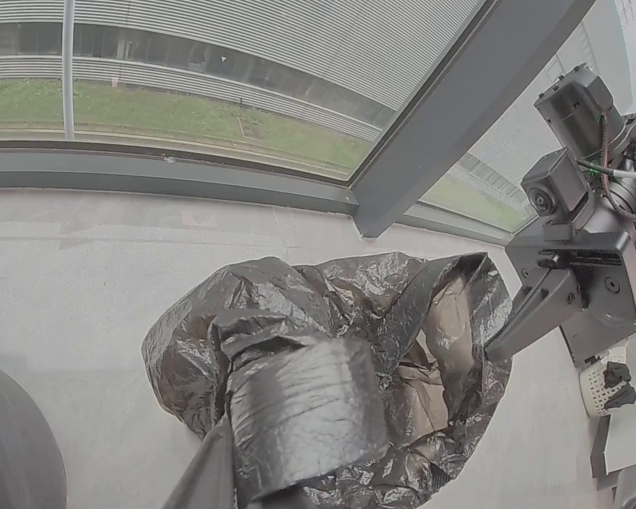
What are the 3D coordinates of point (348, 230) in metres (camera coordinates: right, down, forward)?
(0.086, -0.064, 0.816)

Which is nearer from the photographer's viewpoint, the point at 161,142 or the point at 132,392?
the point at 132,392

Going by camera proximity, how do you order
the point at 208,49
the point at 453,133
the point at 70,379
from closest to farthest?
the point at 70,379, the point at 208,49, the point at 453,133

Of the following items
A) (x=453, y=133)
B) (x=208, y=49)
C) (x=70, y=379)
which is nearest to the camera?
(x=70, y=379)

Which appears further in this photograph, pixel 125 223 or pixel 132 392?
pixel 125 223

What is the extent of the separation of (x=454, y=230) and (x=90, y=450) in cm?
130.2

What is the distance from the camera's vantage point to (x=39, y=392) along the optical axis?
0.24 meters

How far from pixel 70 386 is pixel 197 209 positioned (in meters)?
0.42

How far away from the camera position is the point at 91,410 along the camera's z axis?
0.28 m

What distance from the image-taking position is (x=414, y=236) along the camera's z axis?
39.53 inches

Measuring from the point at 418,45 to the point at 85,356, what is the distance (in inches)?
33.07

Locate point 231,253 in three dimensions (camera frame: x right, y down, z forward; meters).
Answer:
(-0.170, -0.003, 0.568)

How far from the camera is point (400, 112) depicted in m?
0.67

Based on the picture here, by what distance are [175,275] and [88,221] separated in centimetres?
20.1

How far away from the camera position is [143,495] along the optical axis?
253 mm

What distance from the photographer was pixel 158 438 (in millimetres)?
309

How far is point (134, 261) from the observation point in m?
0.44

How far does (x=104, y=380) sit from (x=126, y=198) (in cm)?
36.3

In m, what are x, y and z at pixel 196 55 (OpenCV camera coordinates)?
(-0.181, -0.341, 0.408)

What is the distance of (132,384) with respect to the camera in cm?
33.0

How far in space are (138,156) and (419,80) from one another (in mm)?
643

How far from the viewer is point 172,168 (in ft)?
1.77

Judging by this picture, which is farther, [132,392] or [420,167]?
[420,167]
